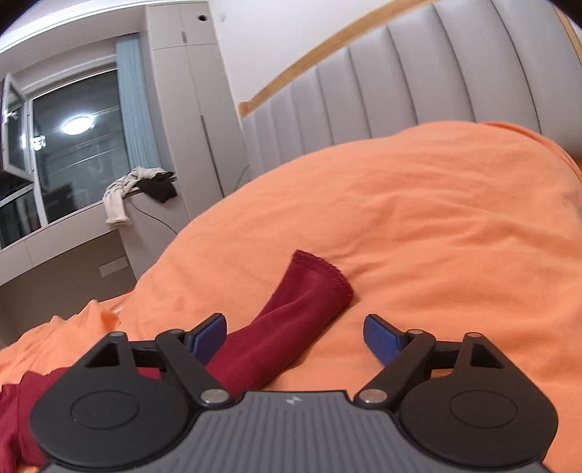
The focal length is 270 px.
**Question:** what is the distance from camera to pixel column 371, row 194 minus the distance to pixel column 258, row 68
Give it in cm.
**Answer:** Approximately -112.3cm.

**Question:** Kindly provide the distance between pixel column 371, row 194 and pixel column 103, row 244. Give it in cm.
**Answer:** Approximately 215.0cm.

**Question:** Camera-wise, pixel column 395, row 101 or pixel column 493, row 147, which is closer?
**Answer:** Pixel column 493, row 147.

